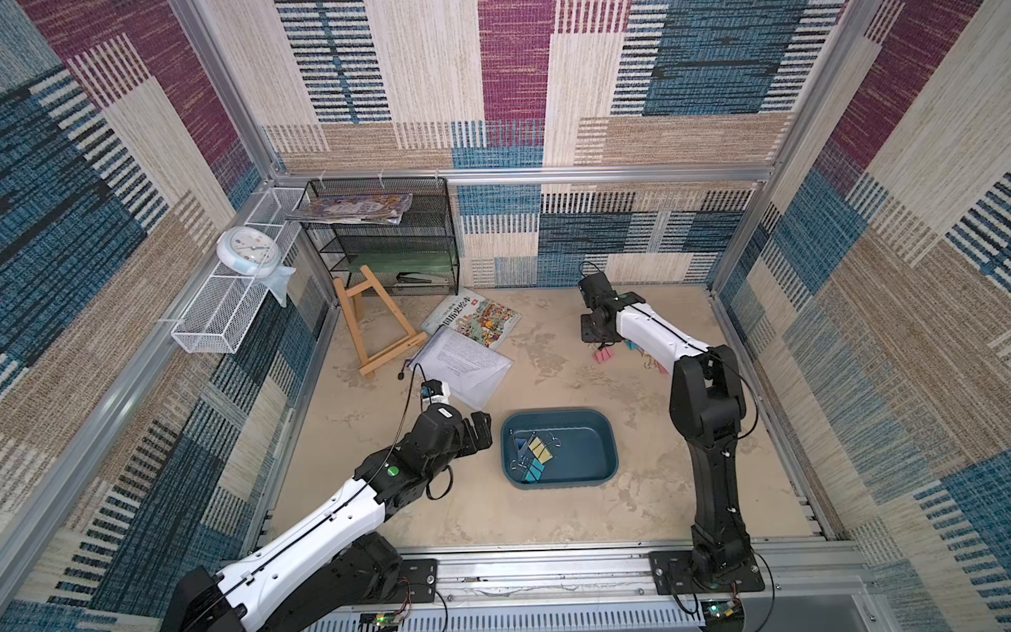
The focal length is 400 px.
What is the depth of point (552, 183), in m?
1.001
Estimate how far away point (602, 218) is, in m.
1.083
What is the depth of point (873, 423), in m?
0.733
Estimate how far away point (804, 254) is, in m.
0.889
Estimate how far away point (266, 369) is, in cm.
92.8
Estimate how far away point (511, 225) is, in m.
1.096
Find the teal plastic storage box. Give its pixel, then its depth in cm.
(592, 461), 89.3 cm
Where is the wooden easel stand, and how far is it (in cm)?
(415, 339), 105.0 cm
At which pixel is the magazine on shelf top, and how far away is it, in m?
(379, 209), 0.883 m
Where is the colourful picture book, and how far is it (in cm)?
(488, 321), 113.9 cm
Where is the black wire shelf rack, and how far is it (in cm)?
(414, 256), 111.2 cm
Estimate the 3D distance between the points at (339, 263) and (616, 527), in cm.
93.0
